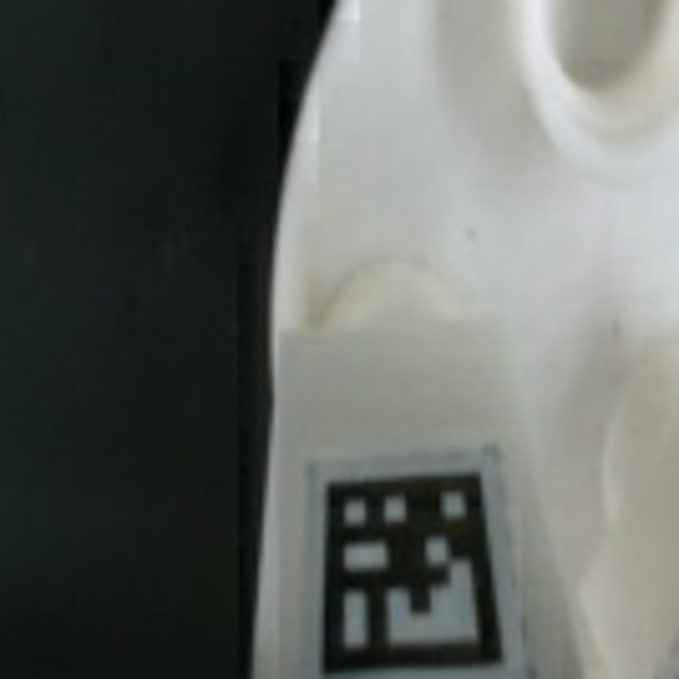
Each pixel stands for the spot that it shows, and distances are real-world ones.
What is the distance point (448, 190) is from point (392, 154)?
11 millimetres

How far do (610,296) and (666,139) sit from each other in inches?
1.16

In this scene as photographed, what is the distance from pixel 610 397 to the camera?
0.505 ft

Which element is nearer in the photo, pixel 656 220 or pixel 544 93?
pixel 544 93

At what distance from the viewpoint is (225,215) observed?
0.160 m

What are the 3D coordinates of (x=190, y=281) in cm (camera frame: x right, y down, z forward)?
(-3.0, -0.7, 16.3)

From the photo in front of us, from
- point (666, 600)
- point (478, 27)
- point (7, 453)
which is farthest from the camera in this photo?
point (7, 453)

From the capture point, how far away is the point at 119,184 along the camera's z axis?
161 millimetres

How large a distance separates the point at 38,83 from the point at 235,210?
4.0 centimetres

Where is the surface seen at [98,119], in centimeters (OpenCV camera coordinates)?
(-4.7, -2.4, 15.8)

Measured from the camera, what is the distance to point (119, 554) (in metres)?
0.177

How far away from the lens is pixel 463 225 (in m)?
0.150

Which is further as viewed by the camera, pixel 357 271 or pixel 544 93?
pixel 357 271

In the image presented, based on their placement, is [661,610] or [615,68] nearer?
[661,610]

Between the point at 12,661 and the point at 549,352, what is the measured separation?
12.5 centimetres

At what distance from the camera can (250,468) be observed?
0.171m

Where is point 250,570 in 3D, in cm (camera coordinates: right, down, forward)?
(-1.9, 2.9, 17.6)

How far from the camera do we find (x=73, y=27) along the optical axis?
0.155 m

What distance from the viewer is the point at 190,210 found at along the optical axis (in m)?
0.161

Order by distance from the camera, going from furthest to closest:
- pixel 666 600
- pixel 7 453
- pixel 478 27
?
pixel 7 453 → pixel 478 27 → pixel 666 600

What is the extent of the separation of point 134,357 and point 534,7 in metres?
0.090

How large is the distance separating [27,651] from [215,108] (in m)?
0.084

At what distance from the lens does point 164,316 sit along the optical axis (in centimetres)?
16.5
